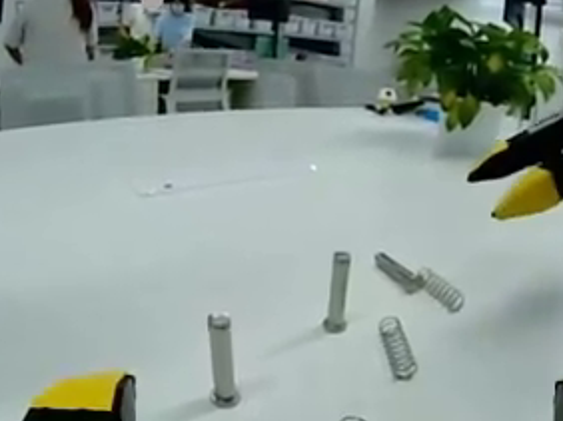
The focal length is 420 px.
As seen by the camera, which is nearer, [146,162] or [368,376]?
[368,376]

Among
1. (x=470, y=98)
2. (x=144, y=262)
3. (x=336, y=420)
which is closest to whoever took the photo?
(x=336, y=420)

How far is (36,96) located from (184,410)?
3.816ft

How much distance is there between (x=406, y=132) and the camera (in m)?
1.112

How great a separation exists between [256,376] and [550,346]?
215 millimetres

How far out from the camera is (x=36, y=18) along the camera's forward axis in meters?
1.969

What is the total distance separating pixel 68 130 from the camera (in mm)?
905

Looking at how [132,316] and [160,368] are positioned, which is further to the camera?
[132,316]

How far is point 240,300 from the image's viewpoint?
325mm

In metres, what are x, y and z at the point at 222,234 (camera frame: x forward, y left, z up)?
(0.438, 0.062, -0.025)

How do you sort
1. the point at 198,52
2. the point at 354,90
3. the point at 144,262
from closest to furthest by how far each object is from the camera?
the point at 144,262 → the point at 354,90 → the point at 198,52

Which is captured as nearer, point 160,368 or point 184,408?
point 184,408

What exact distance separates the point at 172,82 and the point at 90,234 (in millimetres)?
2876

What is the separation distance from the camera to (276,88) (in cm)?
274.3

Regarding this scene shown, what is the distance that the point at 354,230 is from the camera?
0.463 m

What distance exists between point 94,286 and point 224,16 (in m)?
6.051

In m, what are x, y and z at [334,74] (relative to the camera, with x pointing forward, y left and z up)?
(2.016, -0.252, 0.676)

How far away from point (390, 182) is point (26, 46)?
2383 mm

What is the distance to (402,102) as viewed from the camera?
1.493 meters

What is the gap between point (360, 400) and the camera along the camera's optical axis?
0.227m

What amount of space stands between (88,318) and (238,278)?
0.431 feet

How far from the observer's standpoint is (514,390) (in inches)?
8.75

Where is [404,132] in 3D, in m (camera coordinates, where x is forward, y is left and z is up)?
(1.107, -0.334, 0.214)
